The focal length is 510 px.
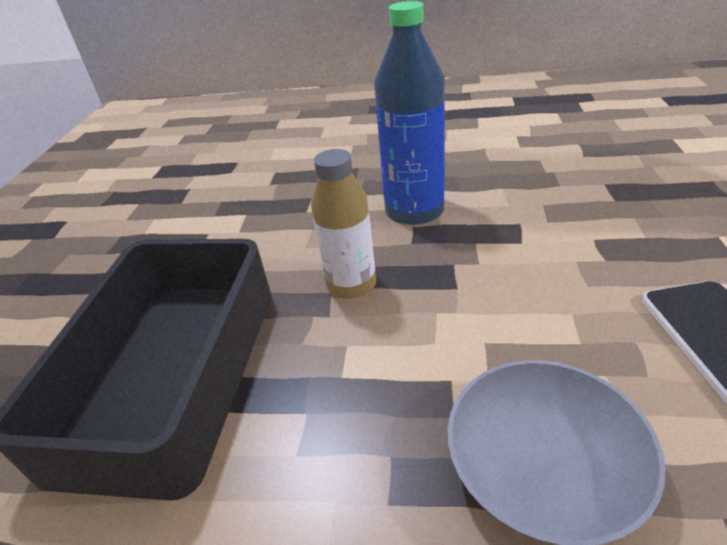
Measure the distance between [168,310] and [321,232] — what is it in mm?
172

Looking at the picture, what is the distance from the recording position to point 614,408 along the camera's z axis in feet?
1.108

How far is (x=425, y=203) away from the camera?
54.1 cm

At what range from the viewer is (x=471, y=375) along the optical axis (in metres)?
0.394

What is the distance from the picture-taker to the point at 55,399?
378 millimetres

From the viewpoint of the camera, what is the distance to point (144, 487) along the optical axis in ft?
1.085

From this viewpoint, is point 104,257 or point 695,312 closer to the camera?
point 695,312

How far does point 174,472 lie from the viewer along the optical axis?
0.322 meters

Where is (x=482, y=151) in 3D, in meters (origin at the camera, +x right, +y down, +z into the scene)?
(0.156, -0.160, 0.671)

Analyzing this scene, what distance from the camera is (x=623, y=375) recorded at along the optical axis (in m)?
0.380

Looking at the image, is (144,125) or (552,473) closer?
(552,473)

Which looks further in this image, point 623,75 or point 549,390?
point 623,75

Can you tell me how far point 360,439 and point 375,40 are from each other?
0.714 m

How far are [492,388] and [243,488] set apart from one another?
0.184 meters

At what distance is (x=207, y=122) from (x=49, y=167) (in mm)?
245

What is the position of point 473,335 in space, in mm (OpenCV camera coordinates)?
(92, 53, 425)

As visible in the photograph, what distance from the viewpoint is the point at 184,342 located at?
448 mm
